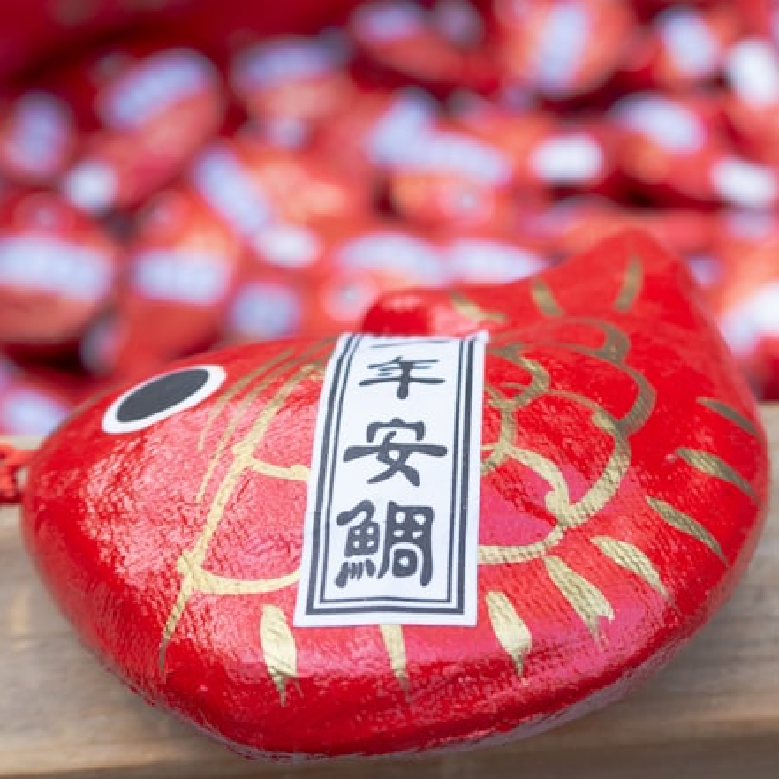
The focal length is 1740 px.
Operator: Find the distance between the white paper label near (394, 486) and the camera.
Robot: 197 millimetres
